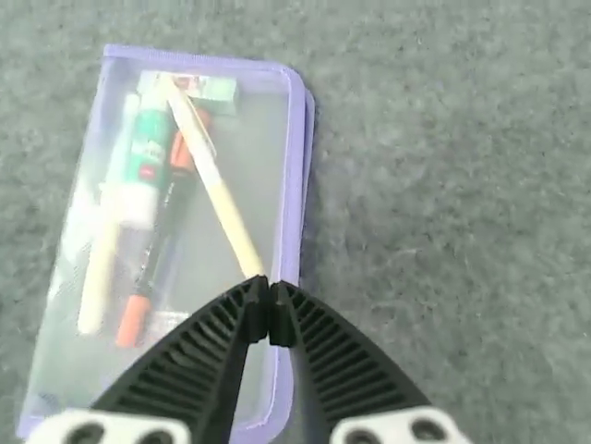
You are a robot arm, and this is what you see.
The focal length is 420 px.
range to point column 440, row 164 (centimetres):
23.8
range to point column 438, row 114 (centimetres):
24.7
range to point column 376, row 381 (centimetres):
8.8
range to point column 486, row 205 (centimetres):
22.9
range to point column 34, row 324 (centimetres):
23.6
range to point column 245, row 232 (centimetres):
23.7
